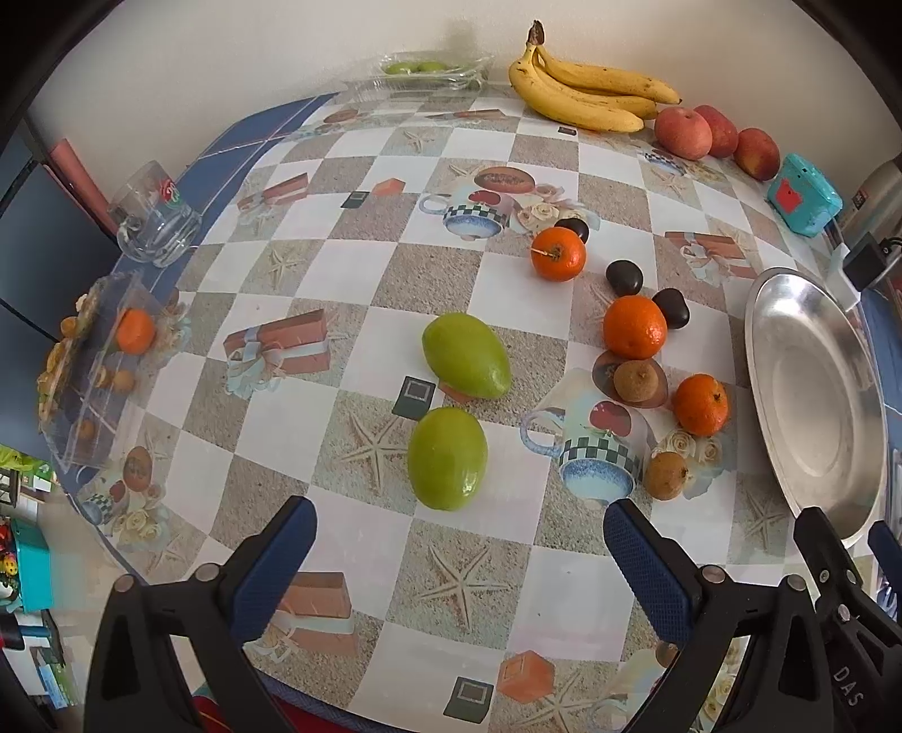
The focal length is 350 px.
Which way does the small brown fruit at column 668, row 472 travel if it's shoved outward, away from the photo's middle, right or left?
right
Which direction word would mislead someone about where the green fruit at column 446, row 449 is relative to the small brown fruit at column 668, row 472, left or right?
right
